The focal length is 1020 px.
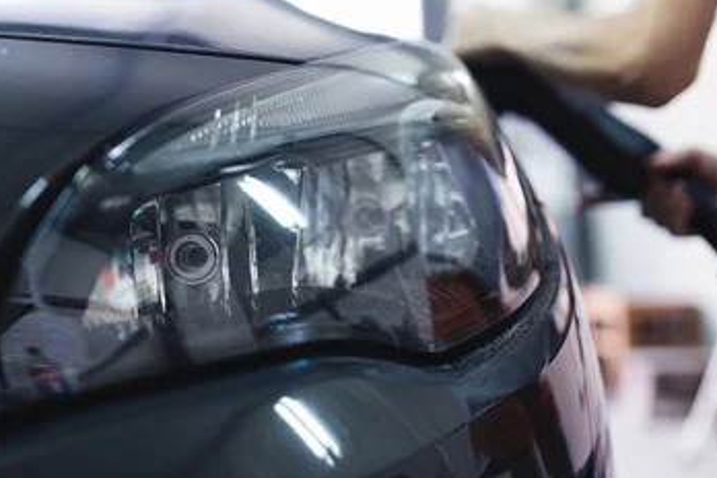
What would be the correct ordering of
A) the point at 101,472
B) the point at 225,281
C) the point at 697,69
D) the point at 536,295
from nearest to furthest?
the point at 101,472 → the point at 225,281 → the point at 536,295 → the point at 697,69

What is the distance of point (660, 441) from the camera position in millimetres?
3552

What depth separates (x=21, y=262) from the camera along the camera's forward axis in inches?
20.4

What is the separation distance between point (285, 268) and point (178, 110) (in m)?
0.11

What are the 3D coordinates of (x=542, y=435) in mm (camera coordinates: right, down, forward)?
(109, 117, 620)

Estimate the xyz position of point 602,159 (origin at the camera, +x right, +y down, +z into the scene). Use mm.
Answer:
(343, -112, 1473)

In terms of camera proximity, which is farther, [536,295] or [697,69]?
[697,69]

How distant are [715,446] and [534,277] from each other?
3.01 metres

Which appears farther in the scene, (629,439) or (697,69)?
(629,439)

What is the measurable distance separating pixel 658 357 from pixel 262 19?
3.63m

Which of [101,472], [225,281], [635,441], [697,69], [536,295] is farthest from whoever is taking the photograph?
[635,441]

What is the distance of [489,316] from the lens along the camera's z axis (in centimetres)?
66

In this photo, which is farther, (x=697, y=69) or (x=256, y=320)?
(x=697, y=69)

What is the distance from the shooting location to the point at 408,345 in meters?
0.60

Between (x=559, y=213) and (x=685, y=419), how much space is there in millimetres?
2341

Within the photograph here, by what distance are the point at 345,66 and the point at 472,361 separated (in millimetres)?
223

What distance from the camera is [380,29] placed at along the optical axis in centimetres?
84

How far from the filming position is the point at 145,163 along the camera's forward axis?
1.86ft

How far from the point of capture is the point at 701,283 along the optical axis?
482 centimetres

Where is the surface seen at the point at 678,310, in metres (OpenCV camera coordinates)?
(1.42, 0.32, 4.69)

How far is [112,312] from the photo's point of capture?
54cm

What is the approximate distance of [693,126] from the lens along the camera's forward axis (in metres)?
4.94

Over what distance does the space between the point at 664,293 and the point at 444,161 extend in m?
4.81
